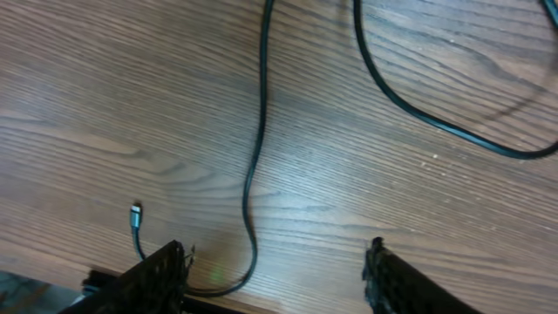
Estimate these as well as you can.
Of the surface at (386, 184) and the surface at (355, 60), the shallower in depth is the surface at (355, 60).
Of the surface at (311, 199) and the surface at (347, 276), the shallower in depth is the surface at (311, 199).
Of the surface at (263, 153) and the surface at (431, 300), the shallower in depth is the surface at (431, 300).
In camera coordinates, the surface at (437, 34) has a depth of 18.4cm.
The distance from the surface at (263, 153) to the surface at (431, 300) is 19.4cm.
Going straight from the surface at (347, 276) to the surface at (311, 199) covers 11.1cm.
